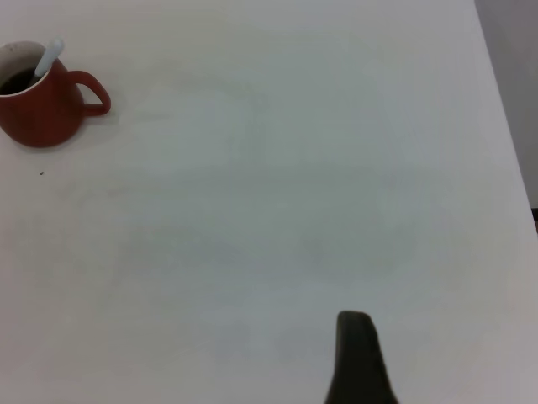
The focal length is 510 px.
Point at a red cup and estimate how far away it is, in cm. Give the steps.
Pixel: (42, 108)
Endpoints: (55, 40), (55, 145)
Size in pixels = 145 - 40 = 105 px
True size ~ 11.6 cm
Depth = focal length * true size / size in pixels = 510 * 11.6 / 105 = 56.3 cm
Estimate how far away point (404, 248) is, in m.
0.52
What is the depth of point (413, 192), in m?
0.55
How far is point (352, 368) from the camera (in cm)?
9.9
